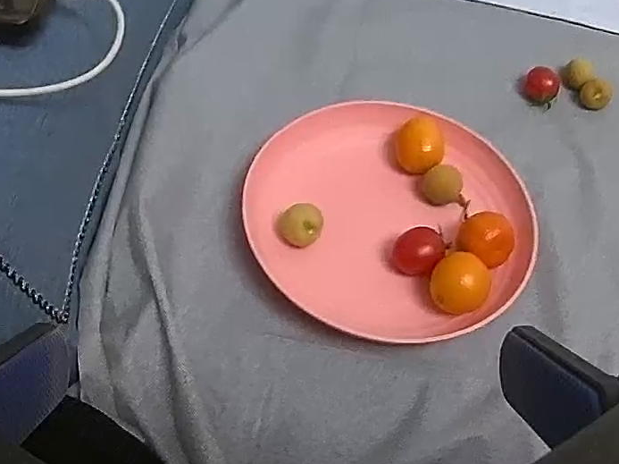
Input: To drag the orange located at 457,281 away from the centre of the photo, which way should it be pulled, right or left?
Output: Right
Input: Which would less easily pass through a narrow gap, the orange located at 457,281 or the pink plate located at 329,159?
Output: The pink plate
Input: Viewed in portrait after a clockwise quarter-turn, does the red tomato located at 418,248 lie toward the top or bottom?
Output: Bottom
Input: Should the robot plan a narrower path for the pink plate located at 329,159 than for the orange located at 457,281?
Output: No
